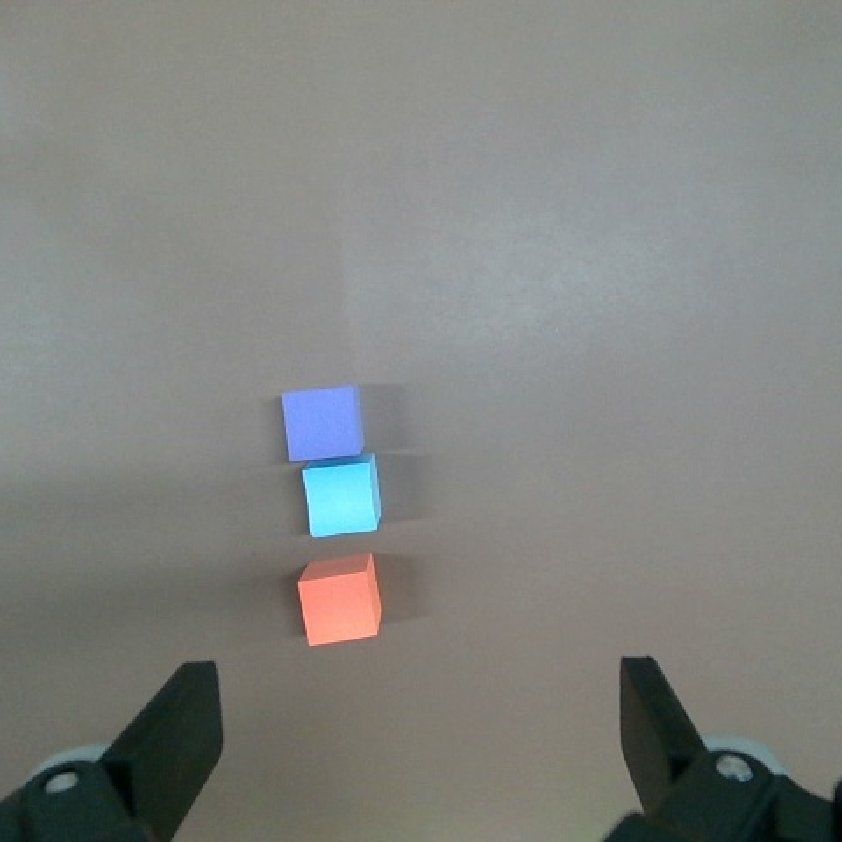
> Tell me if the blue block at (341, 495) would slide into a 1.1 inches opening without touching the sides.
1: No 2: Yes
1: No
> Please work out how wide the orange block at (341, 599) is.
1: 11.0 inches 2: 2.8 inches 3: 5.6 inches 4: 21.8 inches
2: 2.8 inches
